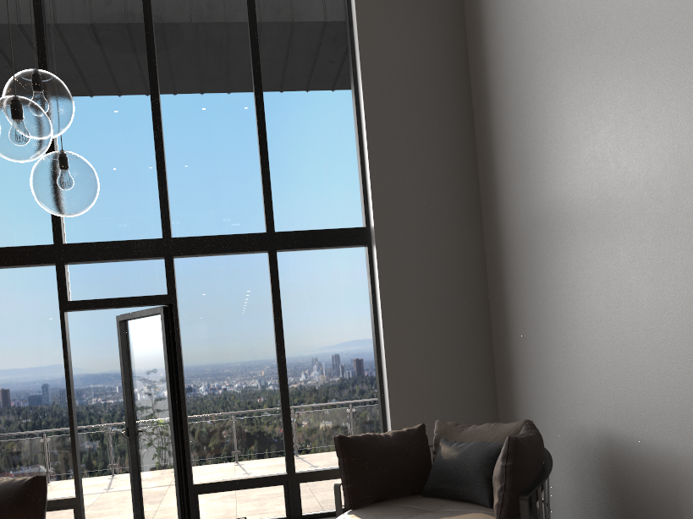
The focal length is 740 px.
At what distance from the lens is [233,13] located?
21.9 ft

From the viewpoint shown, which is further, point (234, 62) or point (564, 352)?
point (234, 62)

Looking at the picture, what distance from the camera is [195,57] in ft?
21.6

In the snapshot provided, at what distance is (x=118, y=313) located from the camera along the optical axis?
2314 cm

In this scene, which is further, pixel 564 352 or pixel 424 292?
pixel 424 292

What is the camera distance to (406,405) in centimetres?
616

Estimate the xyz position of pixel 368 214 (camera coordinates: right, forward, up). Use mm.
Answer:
(191, 6509, 381)

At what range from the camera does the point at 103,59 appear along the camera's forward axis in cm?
645

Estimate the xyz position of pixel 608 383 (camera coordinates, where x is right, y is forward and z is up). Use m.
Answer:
(1.59, 4.41, -0.75)

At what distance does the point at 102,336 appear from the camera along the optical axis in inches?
904

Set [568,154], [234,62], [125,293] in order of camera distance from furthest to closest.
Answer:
[234,62] > [125,293] > [568,154]

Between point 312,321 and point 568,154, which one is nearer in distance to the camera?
point 568,154

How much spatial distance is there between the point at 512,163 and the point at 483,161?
0.63 meters

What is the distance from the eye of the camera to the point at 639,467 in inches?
161

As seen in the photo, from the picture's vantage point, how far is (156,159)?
6.29 metres

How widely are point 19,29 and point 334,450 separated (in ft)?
14.3

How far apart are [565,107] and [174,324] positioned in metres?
3.42

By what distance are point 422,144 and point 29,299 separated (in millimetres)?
3511

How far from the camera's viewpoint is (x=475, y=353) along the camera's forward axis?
6.31 meters

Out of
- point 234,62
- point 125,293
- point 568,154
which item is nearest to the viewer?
point 568,154

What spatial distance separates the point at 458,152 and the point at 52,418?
406cm

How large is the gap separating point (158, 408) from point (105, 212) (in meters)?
1.71

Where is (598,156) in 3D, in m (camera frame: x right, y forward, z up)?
(1.49, 4.48, 0.60)
